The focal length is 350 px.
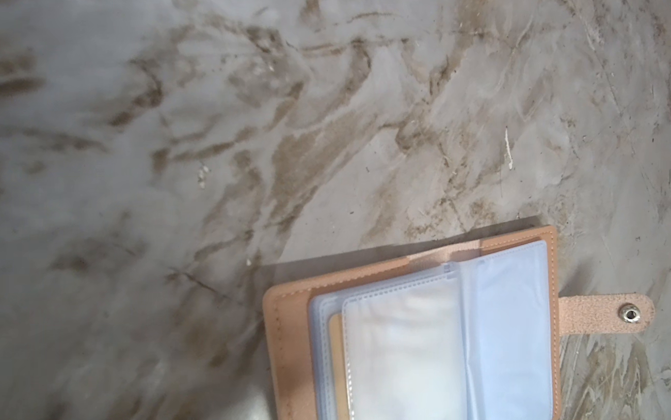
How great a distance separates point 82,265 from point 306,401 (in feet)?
0.245

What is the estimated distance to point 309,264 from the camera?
0.122 m

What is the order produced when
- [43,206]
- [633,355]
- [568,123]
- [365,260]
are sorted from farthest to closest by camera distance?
[633,355] → [568,123] → [365,260] → [43,206]

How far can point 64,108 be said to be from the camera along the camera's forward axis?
0.095 metres

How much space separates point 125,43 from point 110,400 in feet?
0.293

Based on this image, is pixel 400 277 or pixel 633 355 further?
pixel 633 355

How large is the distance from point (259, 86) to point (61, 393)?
9.7cm

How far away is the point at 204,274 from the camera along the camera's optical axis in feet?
0.348

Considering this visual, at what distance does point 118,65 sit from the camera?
0.331 ft

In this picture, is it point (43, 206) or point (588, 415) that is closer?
point (43, 206)

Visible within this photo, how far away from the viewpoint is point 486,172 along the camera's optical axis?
0.168 metres

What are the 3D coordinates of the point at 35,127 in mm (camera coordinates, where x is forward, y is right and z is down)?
(92, -72, -18)

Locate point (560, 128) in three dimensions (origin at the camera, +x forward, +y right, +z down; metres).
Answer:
(0.199, 0.129, -0.042)

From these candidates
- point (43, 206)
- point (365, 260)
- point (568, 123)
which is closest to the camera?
point (43, 206)

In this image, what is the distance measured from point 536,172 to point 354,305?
0.439 ft

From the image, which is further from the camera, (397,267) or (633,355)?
(633,355)

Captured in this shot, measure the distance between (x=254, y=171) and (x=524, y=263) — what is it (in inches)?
5.25

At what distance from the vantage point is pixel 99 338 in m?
0.093

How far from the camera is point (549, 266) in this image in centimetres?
17.8

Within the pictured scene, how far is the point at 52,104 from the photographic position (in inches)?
3.68

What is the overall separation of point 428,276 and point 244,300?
70mm

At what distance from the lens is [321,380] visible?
0.364 ft

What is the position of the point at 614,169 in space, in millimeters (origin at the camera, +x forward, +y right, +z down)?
(229, 188, -25)
